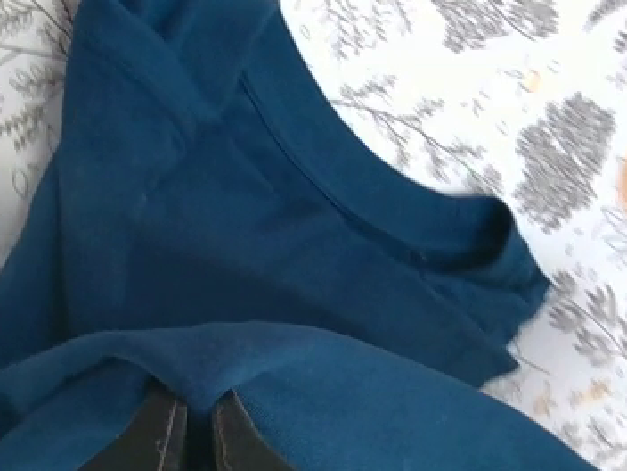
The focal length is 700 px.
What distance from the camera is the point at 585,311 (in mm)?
385

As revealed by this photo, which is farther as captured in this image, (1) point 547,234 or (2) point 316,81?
(1) point 547,234

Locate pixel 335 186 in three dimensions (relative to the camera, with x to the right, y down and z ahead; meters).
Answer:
(0.008, -0.019, 0.287)

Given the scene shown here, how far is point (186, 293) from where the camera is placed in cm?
25.8

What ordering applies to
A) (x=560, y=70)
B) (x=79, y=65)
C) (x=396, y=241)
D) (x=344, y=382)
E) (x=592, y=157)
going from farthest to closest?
1. (x=592, y=157)
2. (x=560, y=70)
3. (x=396, y=241)
4. (x=79, y=65)
5. (x=344, y=382)

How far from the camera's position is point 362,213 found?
29.5cm

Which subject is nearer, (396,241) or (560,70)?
(396,241)

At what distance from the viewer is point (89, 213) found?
0.748ft

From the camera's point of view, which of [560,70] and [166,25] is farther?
[560,70]

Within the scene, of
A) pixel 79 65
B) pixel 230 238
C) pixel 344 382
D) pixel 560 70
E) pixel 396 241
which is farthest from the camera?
pixel 560 70

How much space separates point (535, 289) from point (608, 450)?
5.84 inches

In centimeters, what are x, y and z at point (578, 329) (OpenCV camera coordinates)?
(13.7, 5.0, 38.6)

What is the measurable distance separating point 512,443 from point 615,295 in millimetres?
179

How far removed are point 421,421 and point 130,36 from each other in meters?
0.15

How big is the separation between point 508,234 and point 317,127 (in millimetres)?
103

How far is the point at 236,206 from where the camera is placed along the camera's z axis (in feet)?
0.87

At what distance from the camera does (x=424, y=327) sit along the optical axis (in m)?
0.32

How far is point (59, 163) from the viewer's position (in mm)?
224

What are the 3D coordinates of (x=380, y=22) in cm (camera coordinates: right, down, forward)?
(2.4, -8.1, 28.5)

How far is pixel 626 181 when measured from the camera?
1.230 ft

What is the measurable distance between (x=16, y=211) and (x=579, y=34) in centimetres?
25.3

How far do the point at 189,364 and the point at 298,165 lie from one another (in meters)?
0.15

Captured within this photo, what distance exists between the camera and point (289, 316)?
284 mm
